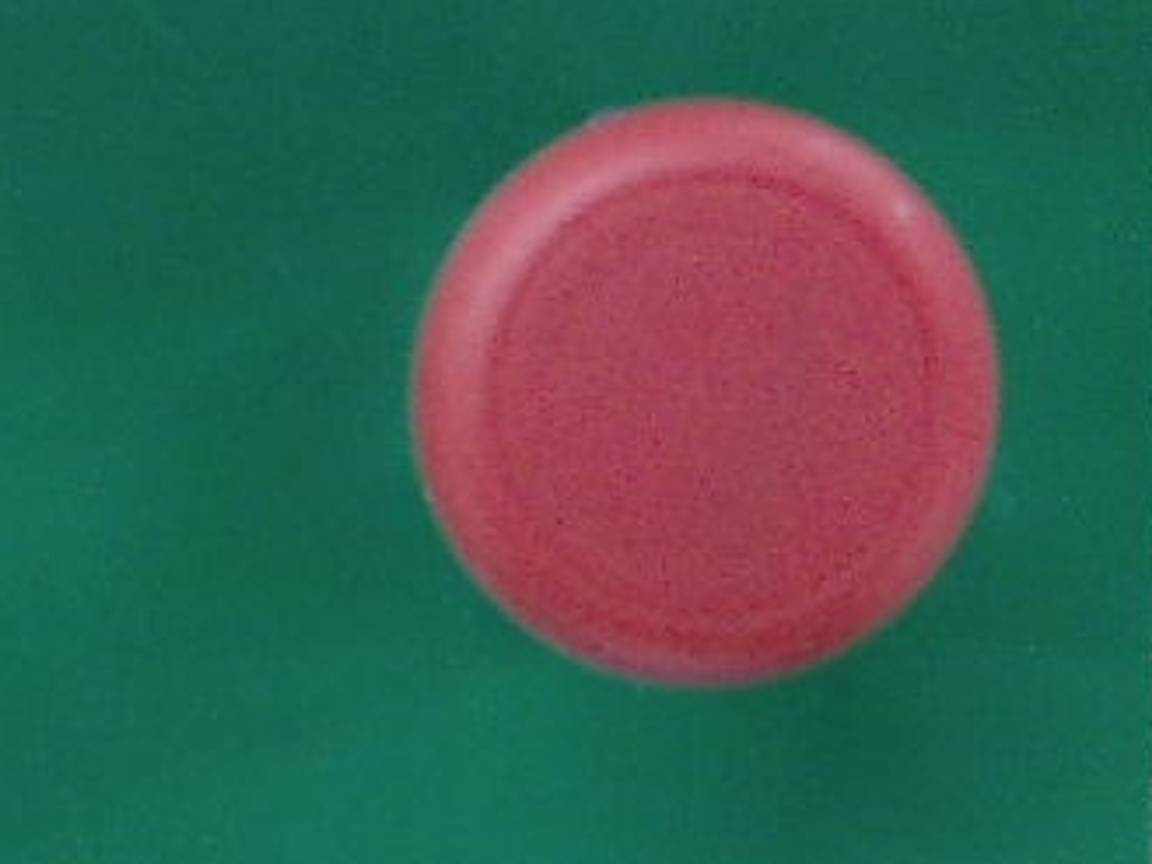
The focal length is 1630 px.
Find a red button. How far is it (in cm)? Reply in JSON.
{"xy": [709, 390], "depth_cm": 15.8}
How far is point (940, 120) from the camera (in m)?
0.175
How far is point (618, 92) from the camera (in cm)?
17.3
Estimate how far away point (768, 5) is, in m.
0.173
